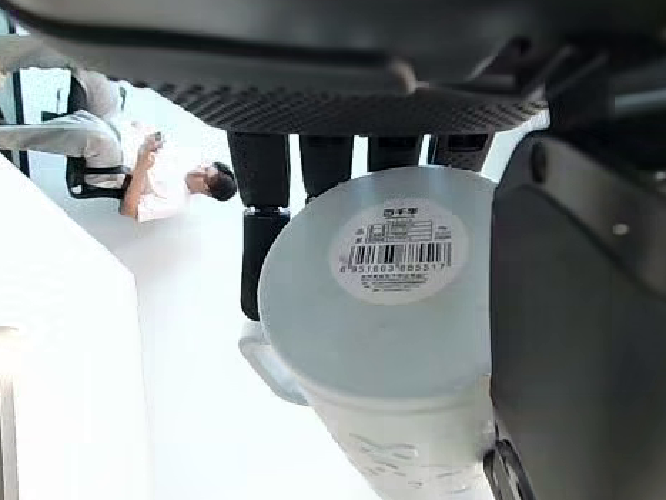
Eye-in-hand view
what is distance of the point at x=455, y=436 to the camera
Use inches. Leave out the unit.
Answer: 3.2
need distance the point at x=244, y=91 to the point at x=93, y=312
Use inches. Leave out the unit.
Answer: 26.7
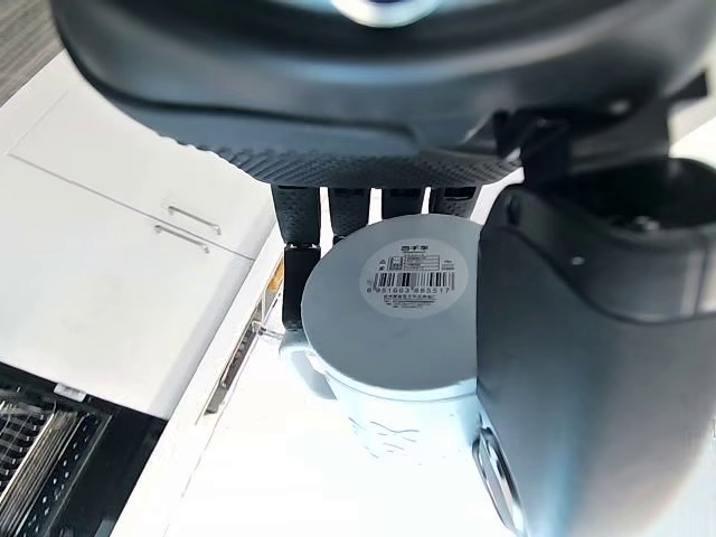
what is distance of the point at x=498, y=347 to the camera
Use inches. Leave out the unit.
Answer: 2.4
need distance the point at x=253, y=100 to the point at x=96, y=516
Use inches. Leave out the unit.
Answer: 36.1
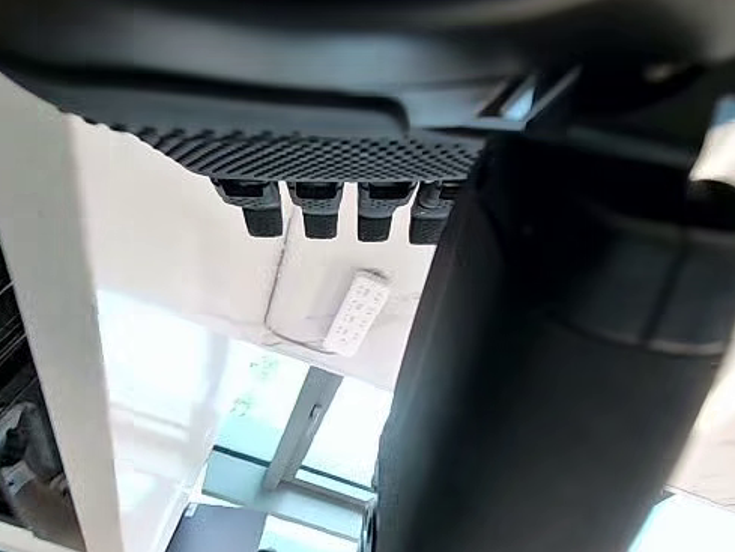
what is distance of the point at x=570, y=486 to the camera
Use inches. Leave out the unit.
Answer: 1.9
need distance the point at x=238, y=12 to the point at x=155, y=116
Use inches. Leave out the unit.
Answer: 0.9
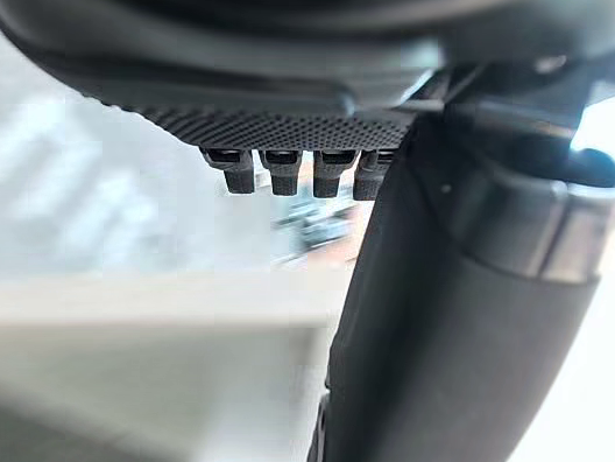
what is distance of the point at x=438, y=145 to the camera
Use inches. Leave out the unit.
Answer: 2.0
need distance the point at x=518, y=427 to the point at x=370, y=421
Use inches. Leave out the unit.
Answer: 0.9
